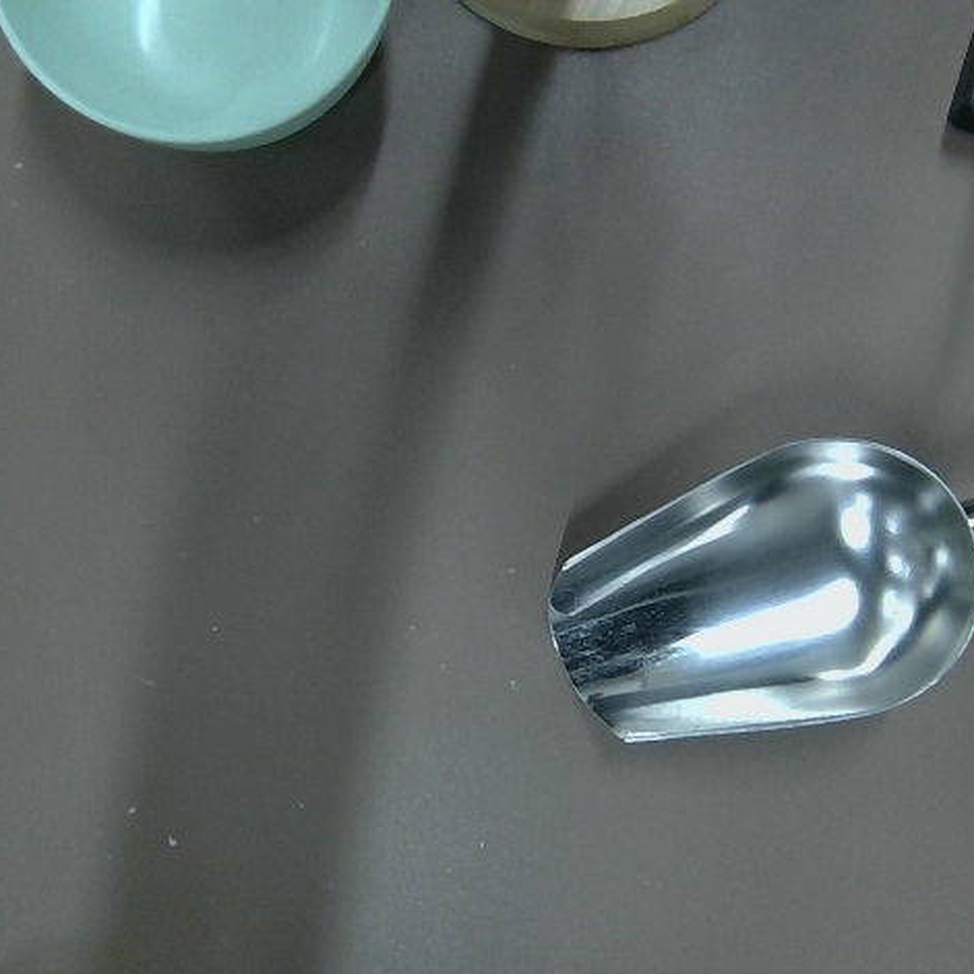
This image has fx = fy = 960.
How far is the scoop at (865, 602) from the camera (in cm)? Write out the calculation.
Actual size ≈ 9.7 cm
Opposite edges: (847, 440), (877, 711)
Size in pixels = √((877 − 847)² + (711 − 440)²) = 273 px
Distance = focal length × actual size ÷ size in pixels = 960 × 9.7 ÷ 273 = 34.1 cm
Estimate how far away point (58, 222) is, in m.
0.359
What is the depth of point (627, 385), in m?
0.362
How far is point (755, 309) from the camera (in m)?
0.362
